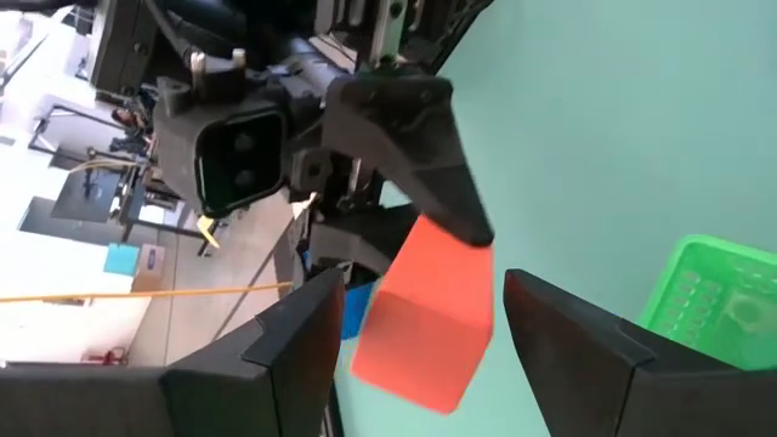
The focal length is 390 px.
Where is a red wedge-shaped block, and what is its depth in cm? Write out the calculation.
Location: (427, 328)
Opposite edges: (378, 291), (488, 341)
Size in the image = sqrt((488 - 378)^2 + (341 - 291)^2) = 121 px
Actual size ≈ 2.9 cm
Depth = focal length * actual size / size in the image = 390 * 2.9 / 121 = 9.3 cm
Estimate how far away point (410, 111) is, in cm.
17.3
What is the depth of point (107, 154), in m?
3.899
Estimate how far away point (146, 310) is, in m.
5.271
